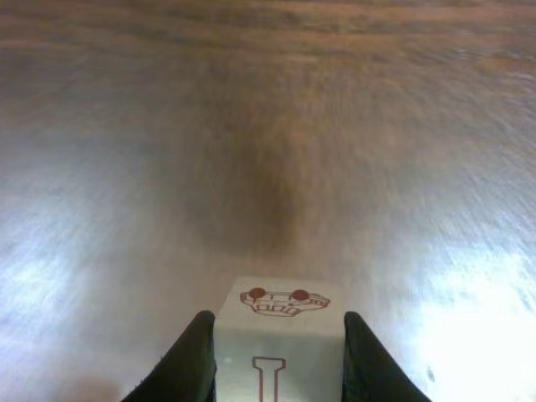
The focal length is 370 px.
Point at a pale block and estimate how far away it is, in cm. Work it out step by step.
Pixel: (278, 324)
Opposite edges: (214, 339), (343, 339)
Size in the image = 343 − 214 = 129 px
Real size ≈ 2.9 cm
Depth = focal length × real size / size in the image = 370 × 2.9 / 129 = 8.3 cm
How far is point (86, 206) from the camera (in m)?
0.137
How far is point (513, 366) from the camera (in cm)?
14.1
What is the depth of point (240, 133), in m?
0.120
